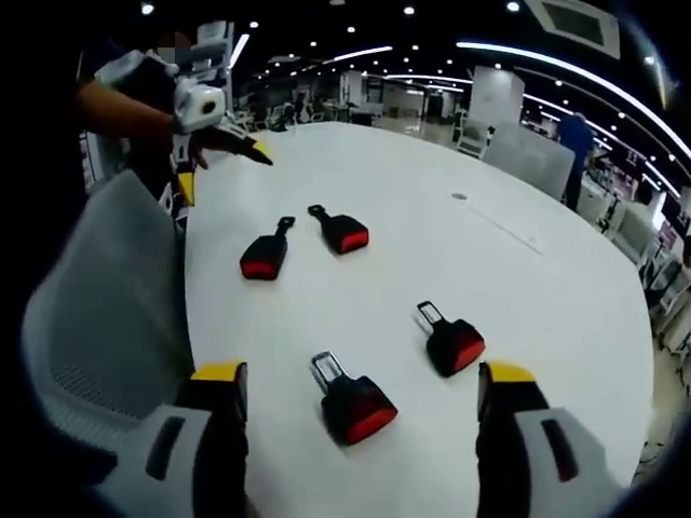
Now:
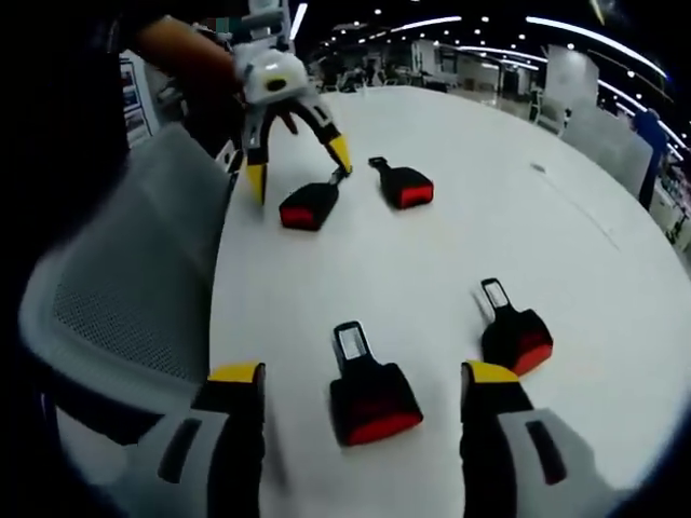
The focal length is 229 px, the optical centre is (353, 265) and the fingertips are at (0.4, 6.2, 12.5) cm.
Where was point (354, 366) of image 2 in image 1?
[336, 384]
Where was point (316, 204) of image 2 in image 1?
[273, 257]
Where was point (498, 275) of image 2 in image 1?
[430, 298]
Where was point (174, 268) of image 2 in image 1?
[141, 325]
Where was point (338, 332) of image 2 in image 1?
[315, 362]
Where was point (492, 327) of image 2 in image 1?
[432, 338]
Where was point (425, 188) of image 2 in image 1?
[362, 233]
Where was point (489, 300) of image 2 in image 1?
[426, 318]
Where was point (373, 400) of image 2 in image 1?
[359, 404]
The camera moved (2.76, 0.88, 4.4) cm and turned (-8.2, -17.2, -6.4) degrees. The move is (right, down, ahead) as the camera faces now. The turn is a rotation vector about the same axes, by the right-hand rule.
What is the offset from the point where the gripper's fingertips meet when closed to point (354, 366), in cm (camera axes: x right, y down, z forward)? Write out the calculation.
Match in image 1: (336, 384)
Lens distortion: too large to triangulate
Depth ≈ 13.7 cm
Right of the camera ≈ 0.1 cm
Down from the camera ≈ 6.5 cm
Offset = (right, down, depth) - fingertips = (0.1, 6.5, 13.7) - (0.4, 6.2, 12.5) = (-0.3, 0.3, 1.2) cm
Between the fingers? maybe
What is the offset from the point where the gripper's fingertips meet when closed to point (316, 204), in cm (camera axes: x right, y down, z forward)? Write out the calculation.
Match in image 1: (273, 257)
Lens distortion: too large to triangulate
Depth ≈ 24.1 cm
Right of the camera ≈ -4.0 cm
Down from the camera ≈ -6.6 cm
Offset = (right, down, depth) - fingertips = (-4.0, -6.6, 24.1) - (0.4, 6.2, 12.5) = (-4.4, -12.8, 11.6) cm
Between the fingers? no
